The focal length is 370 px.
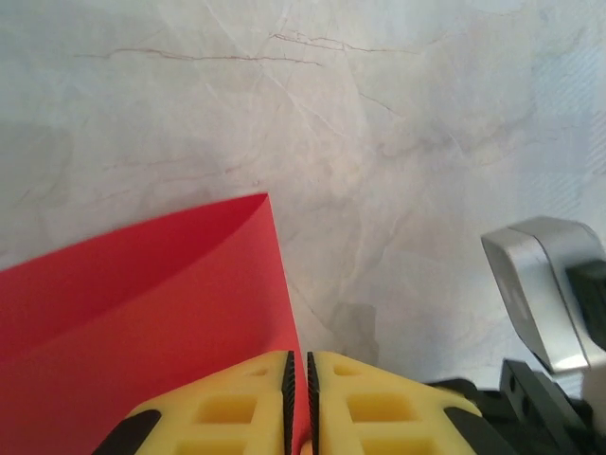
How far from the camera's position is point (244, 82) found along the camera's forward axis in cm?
10.8

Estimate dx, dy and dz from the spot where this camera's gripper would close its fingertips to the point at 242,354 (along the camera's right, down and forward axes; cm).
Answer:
(-1.8, 0.5, 2.5)

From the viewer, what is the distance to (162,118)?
0.311 feet

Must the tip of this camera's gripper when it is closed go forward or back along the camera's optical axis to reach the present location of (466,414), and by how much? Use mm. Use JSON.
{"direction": "back", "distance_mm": 33}

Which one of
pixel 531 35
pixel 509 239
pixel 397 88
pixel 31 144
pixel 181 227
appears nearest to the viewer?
pixel 31 144

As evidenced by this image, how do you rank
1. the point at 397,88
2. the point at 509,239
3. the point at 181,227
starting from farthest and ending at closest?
the point at 397,88 > the point at 509,239 > the point at 181,227

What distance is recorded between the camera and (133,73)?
0.292ft

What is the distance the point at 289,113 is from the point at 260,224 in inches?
1.44

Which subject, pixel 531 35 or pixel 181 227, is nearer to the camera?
pixel 181 227

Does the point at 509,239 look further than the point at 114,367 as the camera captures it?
Yes

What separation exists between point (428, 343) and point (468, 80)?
0.133m

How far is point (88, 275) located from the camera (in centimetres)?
8.5

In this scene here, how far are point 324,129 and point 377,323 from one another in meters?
0.086

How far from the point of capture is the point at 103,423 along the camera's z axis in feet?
0.295

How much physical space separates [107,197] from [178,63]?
0.039 meters

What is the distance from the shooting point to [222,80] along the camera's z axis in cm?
10.3

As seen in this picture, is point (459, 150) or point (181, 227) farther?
point (459, 150)

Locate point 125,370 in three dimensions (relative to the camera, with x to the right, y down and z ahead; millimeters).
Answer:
(-43, 35, 91)

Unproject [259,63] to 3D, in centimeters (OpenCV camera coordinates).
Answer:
(-1.1, -4.9, 11.0)

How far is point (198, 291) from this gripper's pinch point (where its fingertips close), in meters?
0.035

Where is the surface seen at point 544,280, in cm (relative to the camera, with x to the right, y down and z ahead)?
(7.3, 1.5, 10.9)

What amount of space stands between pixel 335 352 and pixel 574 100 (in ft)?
0.882

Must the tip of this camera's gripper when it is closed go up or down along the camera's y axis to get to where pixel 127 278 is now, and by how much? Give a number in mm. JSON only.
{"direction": "up", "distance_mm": 23}

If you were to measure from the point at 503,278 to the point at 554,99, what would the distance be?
18.8 centimetres

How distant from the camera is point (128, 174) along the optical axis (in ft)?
0.301

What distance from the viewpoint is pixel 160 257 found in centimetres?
9.6

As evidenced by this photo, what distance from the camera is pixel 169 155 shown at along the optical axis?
97 millimetres
